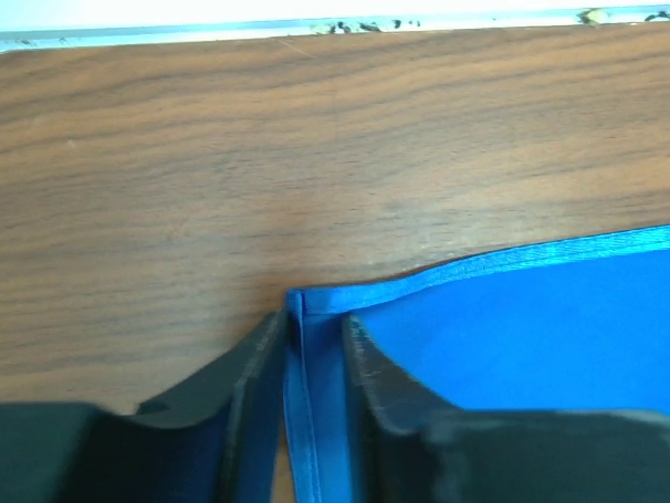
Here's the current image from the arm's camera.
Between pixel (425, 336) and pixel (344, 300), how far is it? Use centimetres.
3.2
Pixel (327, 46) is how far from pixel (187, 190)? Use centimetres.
7.2
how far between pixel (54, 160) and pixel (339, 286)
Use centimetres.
10.8
